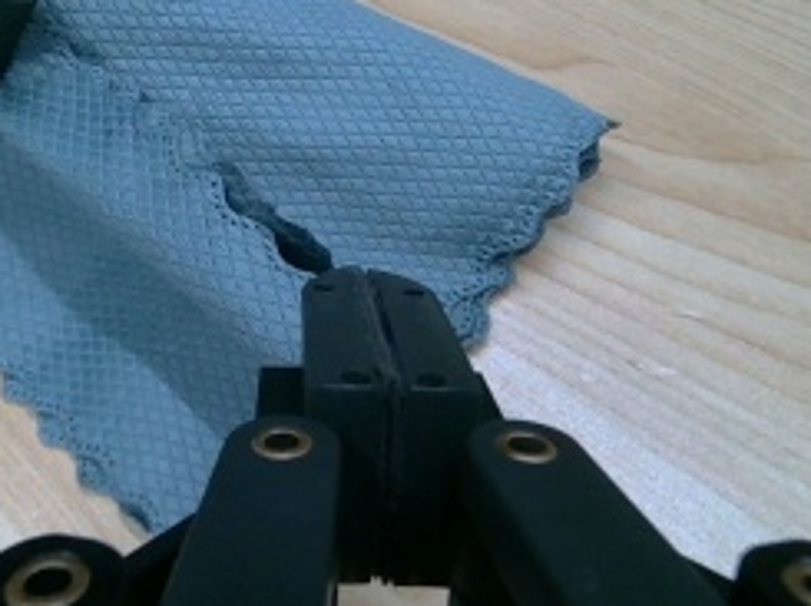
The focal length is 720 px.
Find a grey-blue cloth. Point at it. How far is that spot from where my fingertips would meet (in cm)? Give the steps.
Where the fingertips would meet: pixel (360, 349), depth ≈ 11.2 cm
Grey-blue cloth: pixel (249, 140), depth ≈ 13.9 cm
Forward = object depth - fingertip depth = 13.9 - 11.2 = 2.7 cm
Right of the fingertips ≈ -1.9 cm
Down from the fingertips ≈ -3.9 cm
Distance = √(forward² + right² + down²) = √(2.7² + (-1.9)² + (-3.9)²) = 5.1 cm
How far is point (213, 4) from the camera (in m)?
0.147
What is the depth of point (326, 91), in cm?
14.0
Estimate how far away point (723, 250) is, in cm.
15.4
